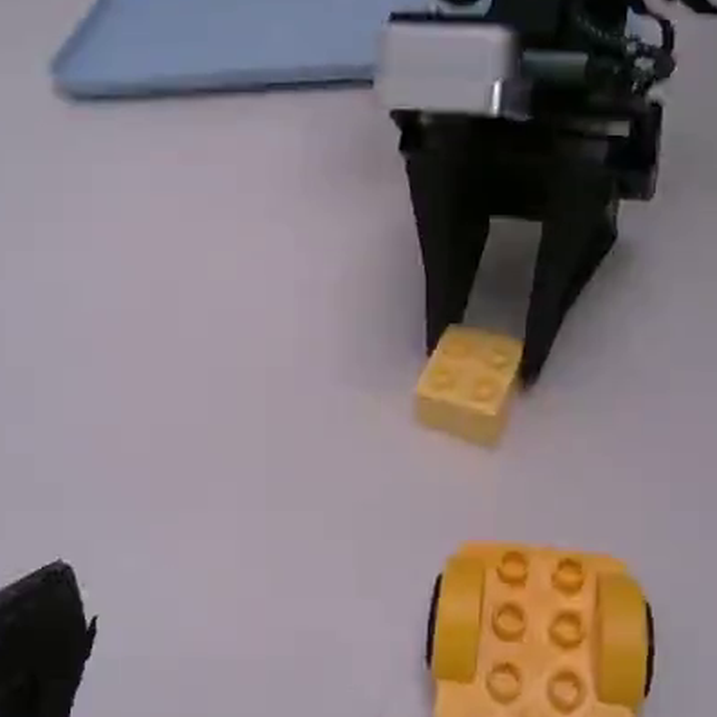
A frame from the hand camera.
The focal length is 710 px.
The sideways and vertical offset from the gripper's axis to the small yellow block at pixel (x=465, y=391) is 1.4cm to the right and 5.5cm down.
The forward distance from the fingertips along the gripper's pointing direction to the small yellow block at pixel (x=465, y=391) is 15.3cm.
